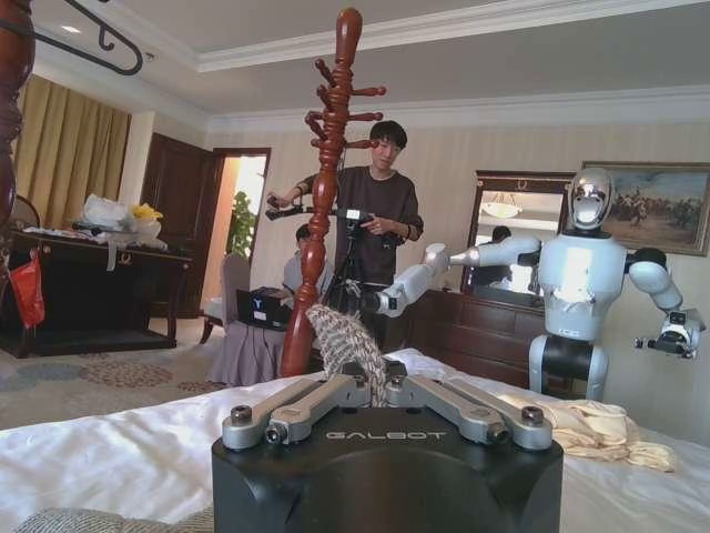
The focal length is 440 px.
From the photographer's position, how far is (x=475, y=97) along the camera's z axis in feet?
11.83

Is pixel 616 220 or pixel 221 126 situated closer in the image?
pixel 616 220

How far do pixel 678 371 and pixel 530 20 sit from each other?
2.39 metres

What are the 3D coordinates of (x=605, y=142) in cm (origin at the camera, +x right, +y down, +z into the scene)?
(185.8, -92.6, 313.8)

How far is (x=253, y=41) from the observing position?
11.602 ft

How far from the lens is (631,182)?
301.4 cm

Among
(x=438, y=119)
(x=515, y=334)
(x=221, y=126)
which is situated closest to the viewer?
(x=515, y=334)

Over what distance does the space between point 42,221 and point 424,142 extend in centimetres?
413.5

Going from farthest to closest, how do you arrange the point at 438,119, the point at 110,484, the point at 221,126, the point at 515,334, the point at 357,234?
the point at 221,126 > the point at 438,119 > the point at 515,334 > the point at 357,234 > the point at 110,484

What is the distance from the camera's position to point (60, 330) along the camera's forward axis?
329.6 centimetres

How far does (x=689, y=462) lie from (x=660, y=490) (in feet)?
1.05

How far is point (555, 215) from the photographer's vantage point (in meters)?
3.22

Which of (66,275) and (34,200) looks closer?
(66,275)

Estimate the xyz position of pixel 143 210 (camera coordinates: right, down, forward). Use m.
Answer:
(-1.685, -0.486, 3.539)

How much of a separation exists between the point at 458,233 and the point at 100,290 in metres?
2.95

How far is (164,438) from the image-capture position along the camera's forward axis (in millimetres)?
675

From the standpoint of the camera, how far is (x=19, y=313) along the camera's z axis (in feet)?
9.99

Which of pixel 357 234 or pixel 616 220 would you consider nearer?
pixel 357 234

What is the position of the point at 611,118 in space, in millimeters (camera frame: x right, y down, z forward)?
(1903, -1102, 3131)

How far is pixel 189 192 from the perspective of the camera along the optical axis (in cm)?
508.7

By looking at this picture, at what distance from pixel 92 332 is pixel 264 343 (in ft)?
5.18

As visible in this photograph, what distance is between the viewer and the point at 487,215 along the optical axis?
136.88 inches

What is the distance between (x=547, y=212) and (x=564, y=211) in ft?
0.37
